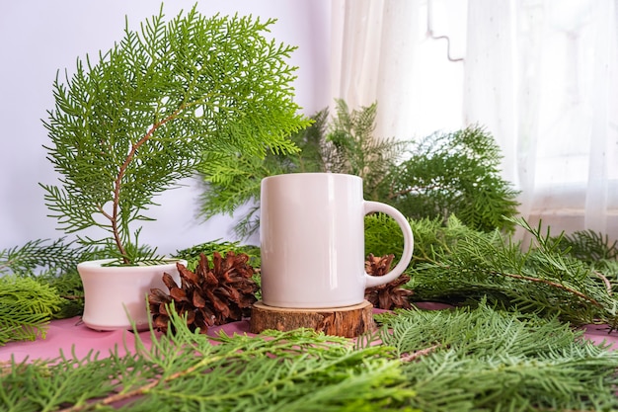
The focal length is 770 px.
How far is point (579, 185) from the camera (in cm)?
88.2
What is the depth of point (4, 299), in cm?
56.1
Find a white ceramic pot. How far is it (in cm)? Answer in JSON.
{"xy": [120, 292], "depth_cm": 56.9}
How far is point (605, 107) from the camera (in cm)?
84.7
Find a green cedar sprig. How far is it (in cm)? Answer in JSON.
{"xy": [162, 119], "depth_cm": 58.9}
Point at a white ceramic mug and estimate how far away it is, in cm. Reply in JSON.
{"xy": [319, 240], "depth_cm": 56.7}
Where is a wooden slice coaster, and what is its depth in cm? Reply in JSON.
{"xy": [314, 319], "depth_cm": 55.3}
